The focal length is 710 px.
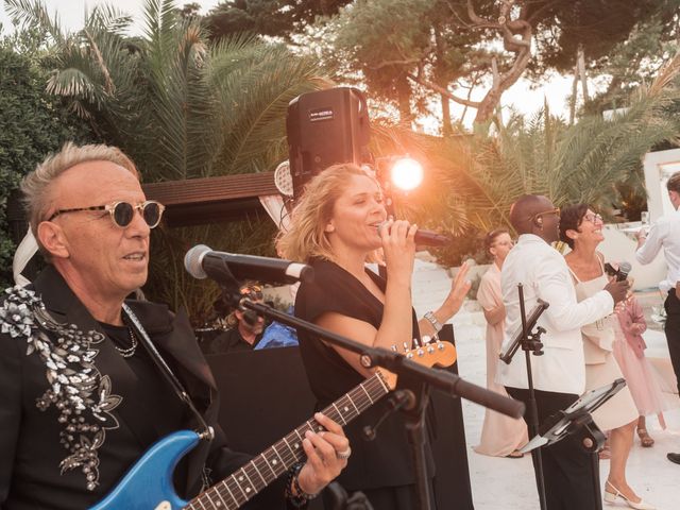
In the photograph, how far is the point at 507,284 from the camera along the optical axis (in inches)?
172

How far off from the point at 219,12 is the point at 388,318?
2253 cm

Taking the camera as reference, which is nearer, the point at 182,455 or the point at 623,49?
the point at 182,455

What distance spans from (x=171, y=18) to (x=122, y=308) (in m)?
7.75

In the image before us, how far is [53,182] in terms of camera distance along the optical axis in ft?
6.91

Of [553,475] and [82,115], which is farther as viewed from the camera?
[82,115]

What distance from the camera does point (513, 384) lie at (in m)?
4.18

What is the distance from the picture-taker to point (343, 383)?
8.41 ft

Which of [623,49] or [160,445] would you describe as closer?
[160,445]

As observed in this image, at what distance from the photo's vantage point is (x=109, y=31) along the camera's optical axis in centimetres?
930

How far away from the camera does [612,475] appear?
5258 mm

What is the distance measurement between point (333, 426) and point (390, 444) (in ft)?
1.86

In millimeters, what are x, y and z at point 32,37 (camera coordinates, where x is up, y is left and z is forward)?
(2733, 3869, 8930)

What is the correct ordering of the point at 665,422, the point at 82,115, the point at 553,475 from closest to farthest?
1. the point at 553,475
2. the point at 665,422
3. the point at 82,115

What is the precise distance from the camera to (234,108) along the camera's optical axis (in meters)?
9.25

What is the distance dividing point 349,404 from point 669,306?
4919mm

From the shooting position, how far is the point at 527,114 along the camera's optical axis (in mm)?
14062

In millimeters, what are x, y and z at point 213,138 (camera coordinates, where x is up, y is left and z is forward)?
(1502, 1639, 9164)

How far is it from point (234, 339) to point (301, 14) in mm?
19876

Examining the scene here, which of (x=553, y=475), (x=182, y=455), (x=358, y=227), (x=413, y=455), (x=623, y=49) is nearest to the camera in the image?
(x=413, y=455)

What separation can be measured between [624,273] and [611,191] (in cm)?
1492

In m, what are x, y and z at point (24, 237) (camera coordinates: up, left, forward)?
(0.15, 2.67, 6.01)

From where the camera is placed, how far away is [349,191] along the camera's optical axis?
2834 mm
